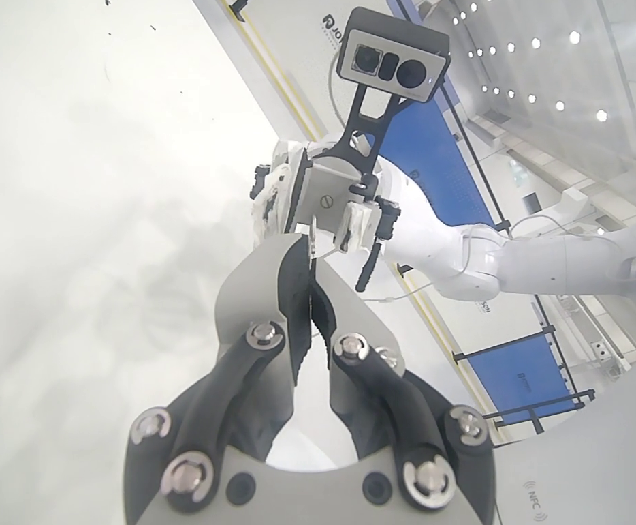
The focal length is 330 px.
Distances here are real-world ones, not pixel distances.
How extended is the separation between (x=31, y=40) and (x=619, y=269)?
0.705 metres

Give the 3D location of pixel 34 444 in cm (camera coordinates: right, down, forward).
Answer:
(-15.9, 10.2, 17.1)

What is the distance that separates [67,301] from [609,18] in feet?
24.989

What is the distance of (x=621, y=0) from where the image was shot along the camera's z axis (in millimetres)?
4396

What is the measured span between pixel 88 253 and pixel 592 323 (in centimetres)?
716.1

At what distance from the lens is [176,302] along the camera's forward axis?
296 mm

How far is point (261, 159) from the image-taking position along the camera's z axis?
56.8cm

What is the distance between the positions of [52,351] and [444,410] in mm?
231

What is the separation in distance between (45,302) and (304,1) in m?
3.016

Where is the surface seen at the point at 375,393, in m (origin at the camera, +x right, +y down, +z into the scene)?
(0.015, 0.033, 0.082)

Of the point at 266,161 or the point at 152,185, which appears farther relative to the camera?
the point at 266,161

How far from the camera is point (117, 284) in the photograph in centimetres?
25.2

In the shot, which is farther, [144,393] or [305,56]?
[305,56]

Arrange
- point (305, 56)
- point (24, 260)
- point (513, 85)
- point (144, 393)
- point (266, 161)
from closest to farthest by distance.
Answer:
1. point (24, 260)
2. point (144, 393)
3. point (266, 161)
4. point (305, 56)
5. point (513, 85)

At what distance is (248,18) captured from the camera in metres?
2.588

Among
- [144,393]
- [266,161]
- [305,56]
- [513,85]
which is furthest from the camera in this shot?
[513,85]

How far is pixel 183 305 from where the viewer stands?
30.1 centimetres

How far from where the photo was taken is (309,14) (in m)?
2.477

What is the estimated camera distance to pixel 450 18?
23.590ft

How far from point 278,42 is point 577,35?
592.9 centimetres

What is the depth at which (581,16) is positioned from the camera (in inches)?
200.77

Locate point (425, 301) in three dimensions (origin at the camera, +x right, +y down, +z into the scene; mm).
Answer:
(1327, 484, 4028)

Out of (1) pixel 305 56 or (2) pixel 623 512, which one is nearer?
(2) pixel 623 512
